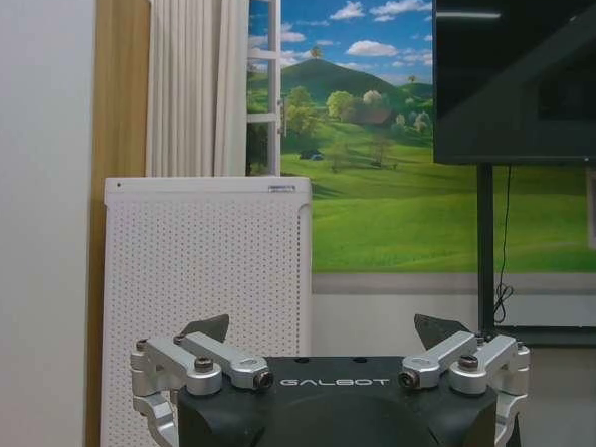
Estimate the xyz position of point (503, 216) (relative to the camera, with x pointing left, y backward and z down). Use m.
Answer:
(-0.790, -1.505, -0.027)

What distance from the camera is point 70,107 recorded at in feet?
3.73

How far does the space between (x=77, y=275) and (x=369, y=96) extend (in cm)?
120.7

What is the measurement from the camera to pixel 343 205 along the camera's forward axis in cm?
156.4

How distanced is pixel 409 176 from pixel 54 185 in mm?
1208

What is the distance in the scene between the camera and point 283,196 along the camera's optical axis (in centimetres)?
104.8

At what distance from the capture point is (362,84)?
157.9 cm

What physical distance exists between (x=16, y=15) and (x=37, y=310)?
2.821 feet

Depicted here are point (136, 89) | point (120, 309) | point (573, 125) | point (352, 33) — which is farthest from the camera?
point (352, 33)

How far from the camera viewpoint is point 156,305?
3.473 feet

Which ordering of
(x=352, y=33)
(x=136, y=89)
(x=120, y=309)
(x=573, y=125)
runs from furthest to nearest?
(x=352, y=33)
(x=136, y=89)
(x=573, y=125)
(x=120, y=309)

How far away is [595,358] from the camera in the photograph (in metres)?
1.45

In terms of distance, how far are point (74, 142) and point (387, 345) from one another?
1.28 m

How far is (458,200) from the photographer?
152.5cm

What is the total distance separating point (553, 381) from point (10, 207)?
193.6 centimetres

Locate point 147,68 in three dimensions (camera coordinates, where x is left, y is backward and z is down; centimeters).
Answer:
(55.9, -147.6, -57.5)

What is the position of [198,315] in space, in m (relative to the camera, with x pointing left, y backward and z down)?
(0.264, -1.048, 0.246)

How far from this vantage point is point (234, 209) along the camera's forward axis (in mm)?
1055

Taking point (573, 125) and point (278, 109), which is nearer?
point (573, 125)

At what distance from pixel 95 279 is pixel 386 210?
1038 mm

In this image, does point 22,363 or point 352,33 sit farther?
point 352,33

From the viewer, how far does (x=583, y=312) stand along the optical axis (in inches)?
57.71

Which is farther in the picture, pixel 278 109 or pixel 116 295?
pixel 278 109
